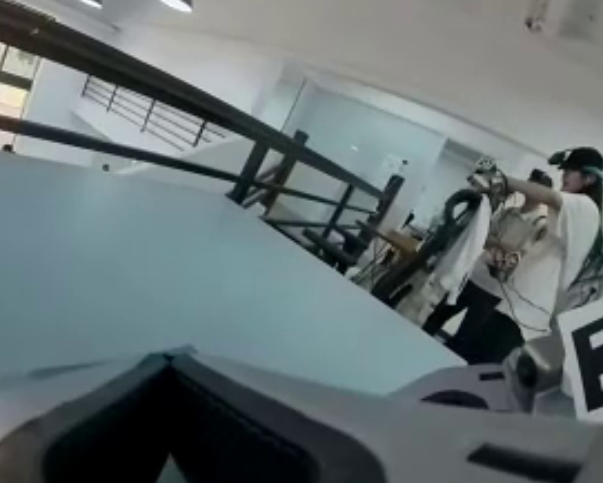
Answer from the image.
[INFO] pixel (x=172, y=65) rearward offset from pixel (x=339, y=27): 99 cm
[INFO] pixel (x=228, y=7) rearward offset from pixel (x=221, y=196): 339 cm
[INFO] pixel (x=354, y=159) rearward offset from pixel (x=328, y=34): 156 cm
[INFO] depth to pixel (x=399, y=203): 560 cm
[INFO] pixel (x=354, y=159) / pixel (x=172, y=65) distance: 353 cm
